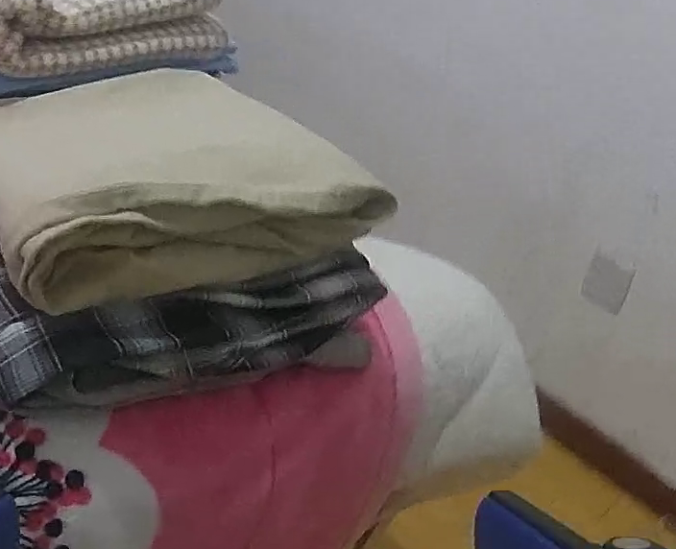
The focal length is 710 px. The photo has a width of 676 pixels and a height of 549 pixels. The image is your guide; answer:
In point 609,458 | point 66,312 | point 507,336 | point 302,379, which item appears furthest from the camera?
point 609,458

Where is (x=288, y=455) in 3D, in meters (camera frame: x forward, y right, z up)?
(0.394, -0.027, -0.101)

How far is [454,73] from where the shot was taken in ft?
4.20

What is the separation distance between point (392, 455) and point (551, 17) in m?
0.92

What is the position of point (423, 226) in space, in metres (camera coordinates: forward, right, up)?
(1.390, 0.167, 0.093)

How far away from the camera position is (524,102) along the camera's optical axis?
3.873ft

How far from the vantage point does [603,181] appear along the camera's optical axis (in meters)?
1.10

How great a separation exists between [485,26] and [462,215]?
13.76 inches

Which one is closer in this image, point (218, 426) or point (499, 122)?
point (218, 426)

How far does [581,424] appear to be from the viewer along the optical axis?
116.5 centimetres

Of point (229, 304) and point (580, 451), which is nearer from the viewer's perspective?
point (229, 304)

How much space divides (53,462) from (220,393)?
0.10 m

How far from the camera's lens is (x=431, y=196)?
136.0 cm

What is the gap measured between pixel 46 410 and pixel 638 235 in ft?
3.21

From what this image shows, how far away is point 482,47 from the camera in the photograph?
4.015ft

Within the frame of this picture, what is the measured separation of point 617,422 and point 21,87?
3.433 feet

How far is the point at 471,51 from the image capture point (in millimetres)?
1240

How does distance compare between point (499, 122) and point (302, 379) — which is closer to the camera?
point (302, 379)

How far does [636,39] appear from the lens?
40.02 inches

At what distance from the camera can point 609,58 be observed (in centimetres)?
105.3

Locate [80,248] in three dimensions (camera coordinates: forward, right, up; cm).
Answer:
(30.1, -11.2, 1.3)

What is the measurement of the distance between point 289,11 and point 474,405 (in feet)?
4.26

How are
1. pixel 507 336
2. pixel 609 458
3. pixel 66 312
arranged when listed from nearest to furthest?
pixel 66 312 < pixel 507 336 < pixel 609 458
